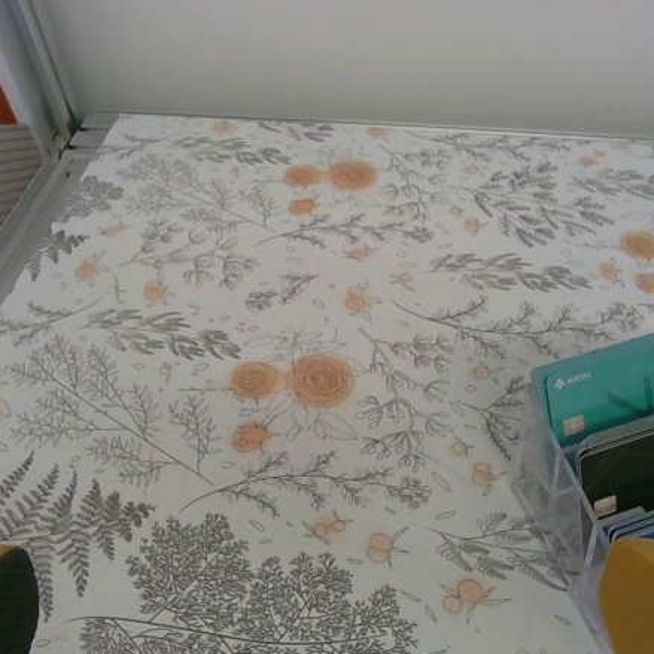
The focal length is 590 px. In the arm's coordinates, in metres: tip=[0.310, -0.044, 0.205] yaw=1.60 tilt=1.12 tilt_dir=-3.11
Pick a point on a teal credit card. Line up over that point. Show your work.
Teal credit card: at (599, 397)
Going straight down, the gripper lands: below the picture
Gap right in the picture: about 0.132 m
Gap up in the picture: about 0.125 m
Picture right, in the arm's axes = (cos(yaw), sin(yaw)) = (cos(1.60), sin(1.60)) = (-0.029, 1.000)
Picture up, in the arm's axes = (-sin(yaw), cos(yaw)) = (-1.000, -0.029)
Move = gap right * picture right + gap up * picture up = 0.132 * (-0.029, 1.000) + 0.125 * (-1.000, -0.029) = (-0.129, 0.128) m
Goal = tip + move = (0.310, -0.044) + (-0.129, 0.128) = (0.181, 0.084) m
Distance to move = sqrt((-0.129)^2 + 0.128^2) = 0.182 m
Already lined up (within 0.02 m)? 0.182 >= 0.02, so no
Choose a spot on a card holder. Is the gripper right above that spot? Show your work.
Card holder: at (545, 486)
Going straight down, the gripper lands: below the picture
Gap right in the picture: about 0.108 m
Gap up in the picture: about 0.096 m
Picture right, in the arm's axes = (cos(yaw), sin(yaw)) = (cos(1.60), sin(1.60)) = (-0.029, 1.000)
Picture up, in the arm's axes = (-sin(yaw), cos(yaw)) = (-1.000, -0.029)
Move = gap right * picture right + gap up * picture up = 0.108 * (-0.029, 1.000) + 0.096 * (-1.000, -0.029) = (-0.099, 0.105) m
Goal = tip + move = (0.310, -0.044) + (-0.099, 0.105) = (0.211, 0.061) m
Distance to move = sqrt((-0.099)^2 + 0.105^2) = 0.144 m
Lined up (within 0.02 m)? 0.144 >= 0.02, so no
